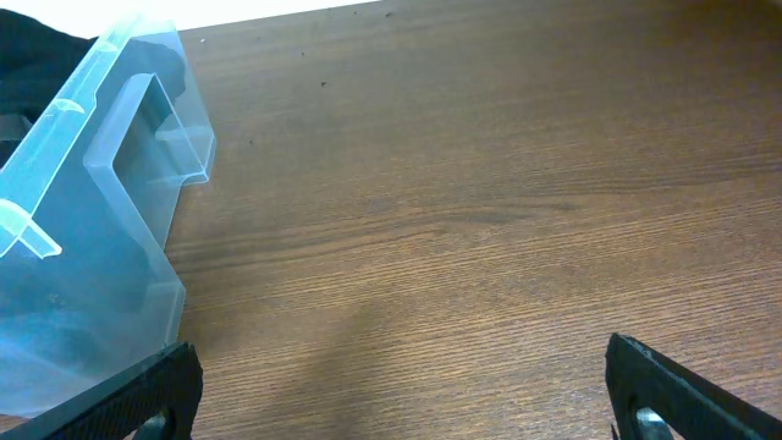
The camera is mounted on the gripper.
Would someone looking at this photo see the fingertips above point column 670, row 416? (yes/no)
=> Yes.
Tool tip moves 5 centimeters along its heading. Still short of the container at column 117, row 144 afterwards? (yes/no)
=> Yes.
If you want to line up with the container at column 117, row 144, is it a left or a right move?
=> Left.
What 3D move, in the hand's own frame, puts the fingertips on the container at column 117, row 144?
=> Left 13.5 centimeters; up 2.3 centimeters; forward 12.1 centimeters.
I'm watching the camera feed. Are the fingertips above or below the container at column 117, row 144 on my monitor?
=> Below.
